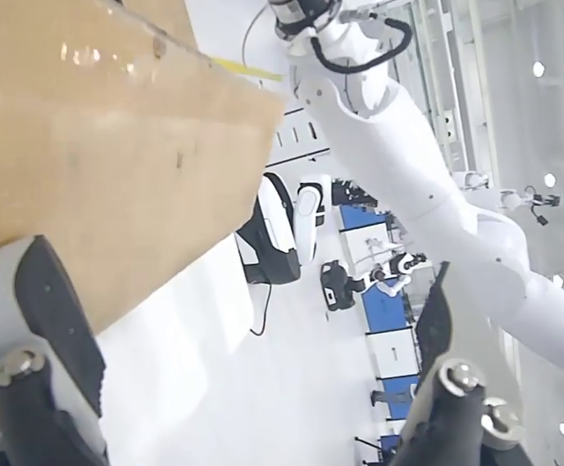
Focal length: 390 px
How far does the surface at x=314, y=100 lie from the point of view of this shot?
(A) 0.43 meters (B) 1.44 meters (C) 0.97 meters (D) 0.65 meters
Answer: (A) 0.43 meters
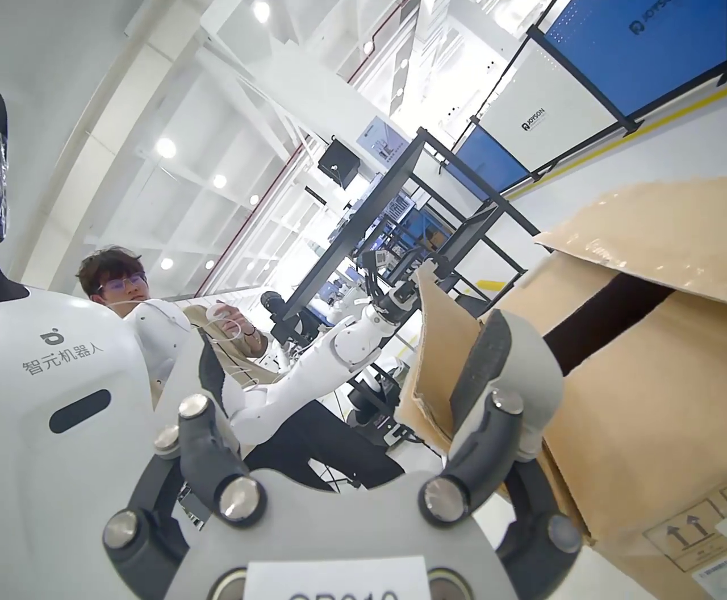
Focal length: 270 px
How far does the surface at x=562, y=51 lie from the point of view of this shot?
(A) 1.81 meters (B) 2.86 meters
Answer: (A) 1.81 meters
